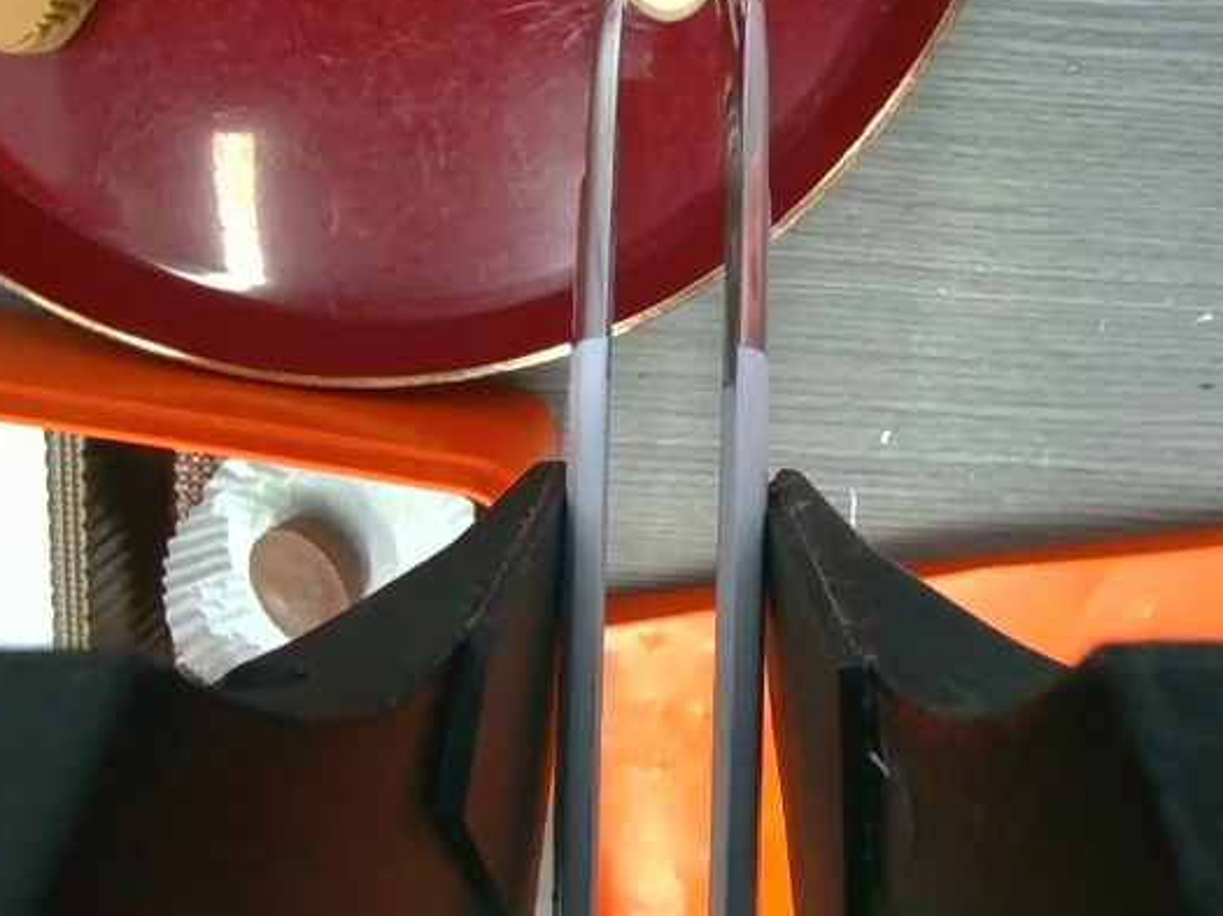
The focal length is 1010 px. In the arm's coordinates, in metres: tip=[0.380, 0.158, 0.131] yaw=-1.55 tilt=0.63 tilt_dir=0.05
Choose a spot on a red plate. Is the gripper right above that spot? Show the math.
Red plate: pixel (264, 180)
Where the gripper would land: (678, 329)
Offset right in the picture ≈ -0.103 m
Offset up in the picture ≈ 0.038 m
Picture right, in the arm's axes = (cos(yaw), sin(yaw)) = (cos(-1.55), sin(-1.55)) = (0.021, -1.000)
Picture up, in the arm's axes = (-sin(yaw), cos(yaw)) = (1.000, 0.021)
Move = offset right * picture right + offset up * picture up = -0.103 * (0.021, -1.000) + 0.038 * (1.000, 0.021) = (0.036, 0.104) m
New position = tip + move = (0.380, 0.158) + (0.036, 0.104) = (0.416, 0.262) m
Distance to move = sqrt(0.036^2 + 0.104^2) = 0.110 m
Lined up (within 0.02 m)? 0.110 >= 0.02, so no
